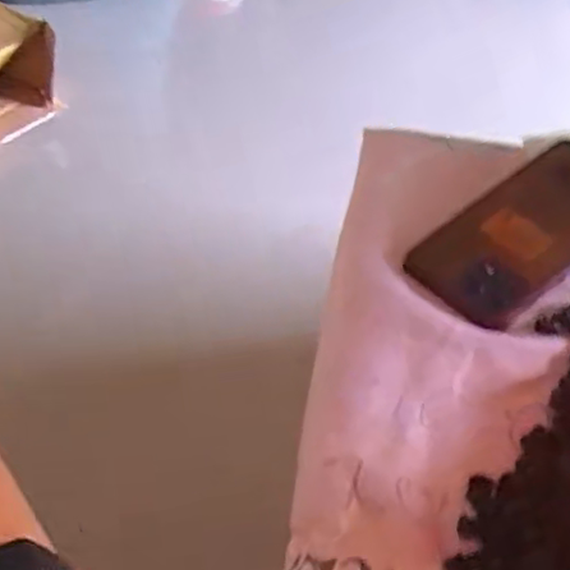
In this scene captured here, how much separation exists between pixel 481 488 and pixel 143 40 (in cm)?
129.4

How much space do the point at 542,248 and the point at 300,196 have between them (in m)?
1.432

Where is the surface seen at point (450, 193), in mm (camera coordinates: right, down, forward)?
(106, -59, 488)

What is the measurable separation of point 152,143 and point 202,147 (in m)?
0.122

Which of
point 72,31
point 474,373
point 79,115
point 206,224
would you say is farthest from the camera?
point 206,224

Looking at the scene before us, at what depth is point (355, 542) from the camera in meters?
0.334

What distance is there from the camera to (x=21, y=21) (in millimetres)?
1160

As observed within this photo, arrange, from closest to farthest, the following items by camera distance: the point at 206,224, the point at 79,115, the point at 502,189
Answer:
the point at 502,189 → the point at 79,115 → the point at 206,224

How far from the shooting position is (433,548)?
0.337 metres

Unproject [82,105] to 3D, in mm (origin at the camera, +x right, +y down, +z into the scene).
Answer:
(-418, -369, 1514)

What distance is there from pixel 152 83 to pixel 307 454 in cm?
134.3

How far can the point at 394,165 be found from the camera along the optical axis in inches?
20.45

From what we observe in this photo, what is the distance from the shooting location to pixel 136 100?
158.0 centimetres

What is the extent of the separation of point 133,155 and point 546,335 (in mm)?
1416

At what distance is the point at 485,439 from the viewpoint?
1.240 ft

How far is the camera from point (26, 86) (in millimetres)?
1178

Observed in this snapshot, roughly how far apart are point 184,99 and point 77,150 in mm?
260

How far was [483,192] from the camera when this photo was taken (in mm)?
489

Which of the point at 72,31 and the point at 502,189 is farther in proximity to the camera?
the point at 72,31

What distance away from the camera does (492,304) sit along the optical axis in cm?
43.6

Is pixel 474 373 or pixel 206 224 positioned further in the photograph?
pixel 206 224

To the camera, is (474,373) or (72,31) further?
(72,31)

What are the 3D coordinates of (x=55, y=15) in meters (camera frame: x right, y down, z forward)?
(-0.415, -0.485, 1.329)
